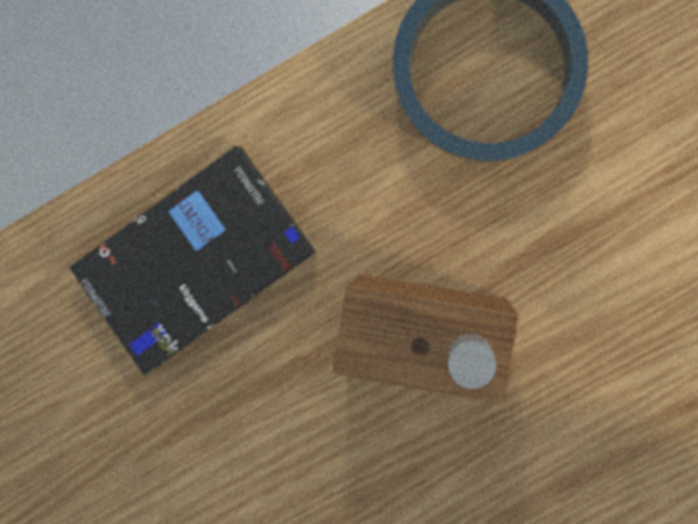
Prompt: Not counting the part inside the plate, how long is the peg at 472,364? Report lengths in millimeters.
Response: 19

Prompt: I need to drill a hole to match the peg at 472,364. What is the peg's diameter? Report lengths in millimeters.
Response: 19

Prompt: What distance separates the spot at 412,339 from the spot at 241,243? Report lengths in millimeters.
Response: 104

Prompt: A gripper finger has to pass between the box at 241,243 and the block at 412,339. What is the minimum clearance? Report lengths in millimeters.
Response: 24

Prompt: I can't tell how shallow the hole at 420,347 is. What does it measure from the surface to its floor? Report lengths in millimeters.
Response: 4

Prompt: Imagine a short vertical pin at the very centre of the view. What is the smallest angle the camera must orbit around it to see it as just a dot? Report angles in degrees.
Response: 8

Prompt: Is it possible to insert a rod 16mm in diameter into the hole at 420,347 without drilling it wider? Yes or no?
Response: no

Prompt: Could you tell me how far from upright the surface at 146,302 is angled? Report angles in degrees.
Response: 90

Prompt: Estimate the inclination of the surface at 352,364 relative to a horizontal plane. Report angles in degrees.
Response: 0

